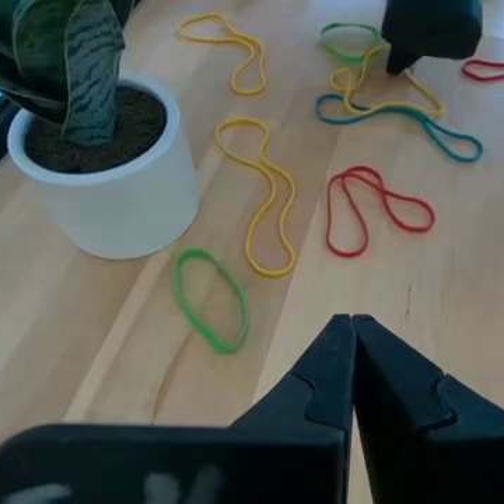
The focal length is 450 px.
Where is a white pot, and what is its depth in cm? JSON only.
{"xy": [125, 209], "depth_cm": 25.8}
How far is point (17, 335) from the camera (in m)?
0.26
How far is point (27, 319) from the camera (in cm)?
26.8
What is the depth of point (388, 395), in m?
0.08
